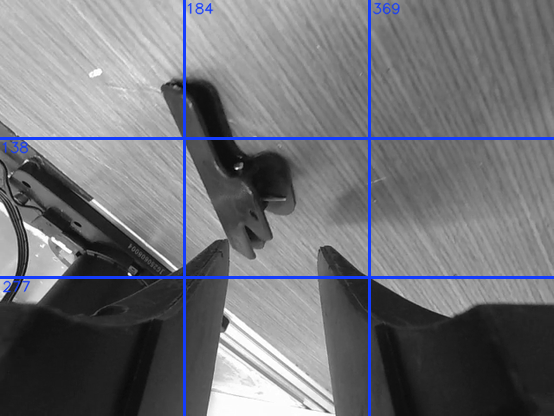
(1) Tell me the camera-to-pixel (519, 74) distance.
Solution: It's about 9.1 centimetres away.
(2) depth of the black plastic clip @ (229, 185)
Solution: Its depth is about 14.6 centimetres.
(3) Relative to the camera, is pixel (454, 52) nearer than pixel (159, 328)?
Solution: nope
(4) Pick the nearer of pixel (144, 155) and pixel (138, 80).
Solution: Pixel (138, 80) is nearer the lens.
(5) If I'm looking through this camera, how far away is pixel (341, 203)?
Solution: Approximately 15.0 centimetres.
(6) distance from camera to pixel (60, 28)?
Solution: About 13.2 centimetres from the camera.
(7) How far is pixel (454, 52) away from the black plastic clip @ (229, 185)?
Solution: Estimated: 9.3 centimetres.
